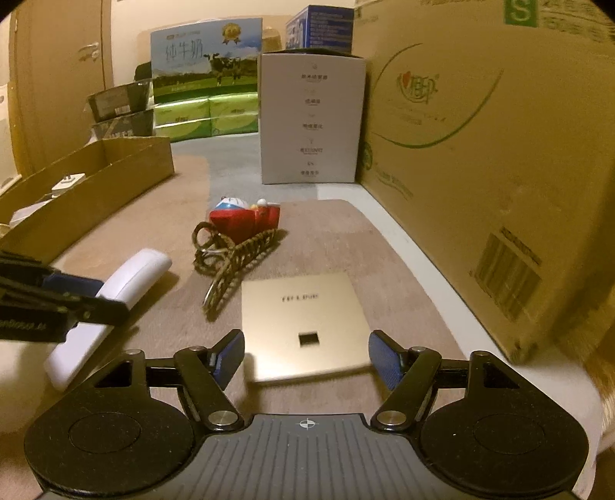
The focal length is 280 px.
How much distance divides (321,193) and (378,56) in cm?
19.7

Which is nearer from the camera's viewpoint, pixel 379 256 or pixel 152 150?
pixel 379 256

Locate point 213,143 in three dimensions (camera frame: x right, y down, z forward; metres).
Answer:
(-0.199, -0.262, 0.553)

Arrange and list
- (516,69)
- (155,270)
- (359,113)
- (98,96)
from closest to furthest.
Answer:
1. (516,69)
2. (155,270)
3. (359,113)
4. (98,96)

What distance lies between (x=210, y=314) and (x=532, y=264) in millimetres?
231

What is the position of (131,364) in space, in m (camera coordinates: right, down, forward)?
(-0.056, 0.031, 0.075)

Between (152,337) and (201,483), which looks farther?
(152,337)

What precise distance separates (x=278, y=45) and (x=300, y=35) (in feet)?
3.985

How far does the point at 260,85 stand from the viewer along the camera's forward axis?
0.981 ft

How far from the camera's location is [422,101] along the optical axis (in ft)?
0.730

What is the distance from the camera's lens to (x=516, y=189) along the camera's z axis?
148 mm

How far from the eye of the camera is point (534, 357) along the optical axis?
0.168 metres

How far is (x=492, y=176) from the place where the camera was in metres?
0.168

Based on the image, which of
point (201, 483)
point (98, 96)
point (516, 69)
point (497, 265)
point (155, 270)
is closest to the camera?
point (201, 483)

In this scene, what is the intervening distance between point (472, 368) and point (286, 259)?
20.2cm

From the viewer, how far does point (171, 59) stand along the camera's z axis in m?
0.497

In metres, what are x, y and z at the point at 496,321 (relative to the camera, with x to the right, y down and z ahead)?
(0.145, 0.042, 0.183)

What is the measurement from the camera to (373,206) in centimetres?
34.6

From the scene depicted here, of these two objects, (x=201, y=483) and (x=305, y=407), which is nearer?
(x=201, y=483)

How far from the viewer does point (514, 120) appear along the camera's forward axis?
0.436 feet

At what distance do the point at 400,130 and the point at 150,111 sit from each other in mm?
666

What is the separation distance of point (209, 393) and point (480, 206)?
0.696 ft

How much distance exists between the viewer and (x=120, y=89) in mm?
510
